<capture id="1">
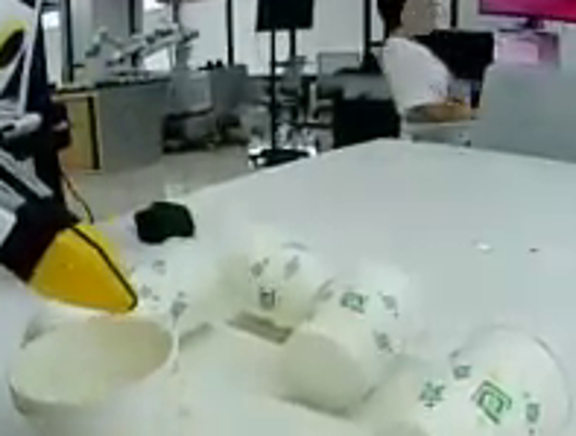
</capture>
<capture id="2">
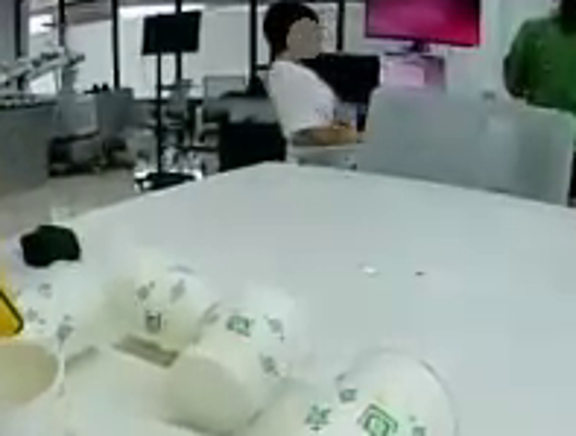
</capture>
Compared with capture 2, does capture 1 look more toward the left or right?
Left

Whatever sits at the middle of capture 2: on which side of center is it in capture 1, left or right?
Right

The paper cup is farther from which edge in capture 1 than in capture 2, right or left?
Left

